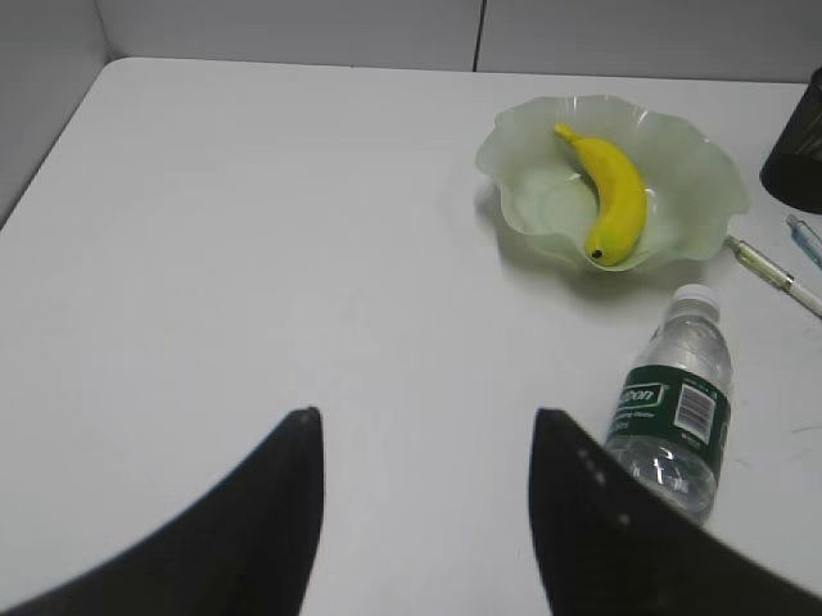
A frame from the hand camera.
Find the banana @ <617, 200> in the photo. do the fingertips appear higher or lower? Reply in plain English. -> In the photo, the fingertips appear lower than the banana @ <617, 200>.
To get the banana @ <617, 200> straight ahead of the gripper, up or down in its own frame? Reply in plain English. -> It's down in the gripper's frame.
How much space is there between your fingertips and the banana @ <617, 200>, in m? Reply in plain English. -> My estimate: 0.426m.
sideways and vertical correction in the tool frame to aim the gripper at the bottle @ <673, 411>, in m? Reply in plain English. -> Move the gripper 0.141m right and 0.116m down.
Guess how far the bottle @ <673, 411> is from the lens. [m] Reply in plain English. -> I'd estimate 0.352m.
